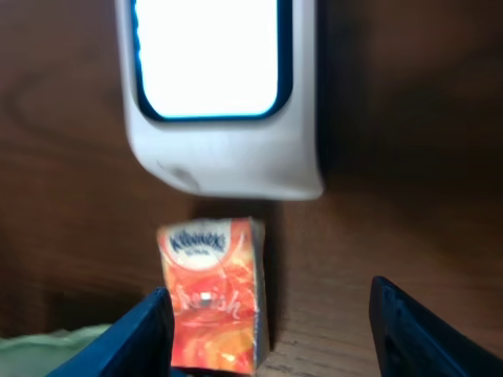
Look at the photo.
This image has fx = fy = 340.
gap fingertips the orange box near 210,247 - 6.6 cm
